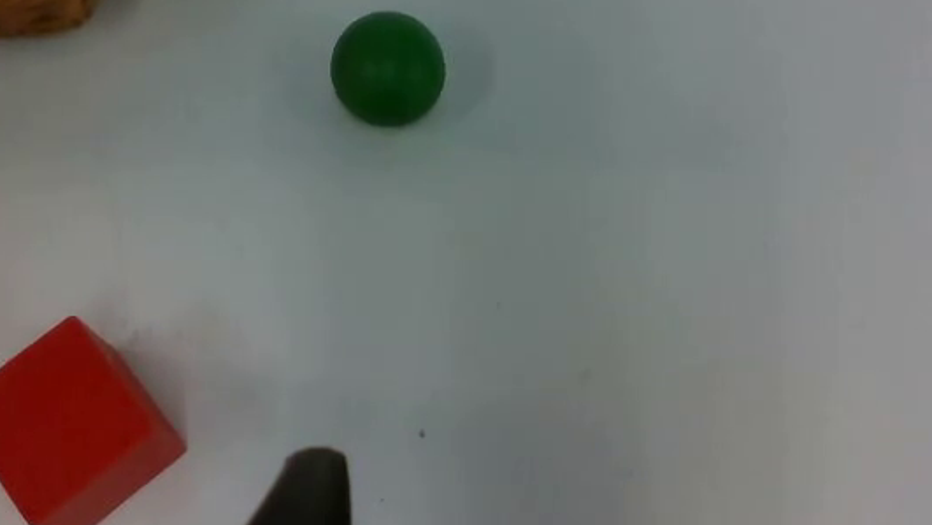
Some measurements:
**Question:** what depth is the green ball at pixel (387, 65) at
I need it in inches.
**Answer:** 15.5

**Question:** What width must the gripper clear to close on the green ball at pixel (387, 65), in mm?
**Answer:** 43

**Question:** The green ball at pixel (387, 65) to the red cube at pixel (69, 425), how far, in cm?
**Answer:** 16.8

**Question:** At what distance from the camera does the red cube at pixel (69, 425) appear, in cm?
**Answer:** 33.9

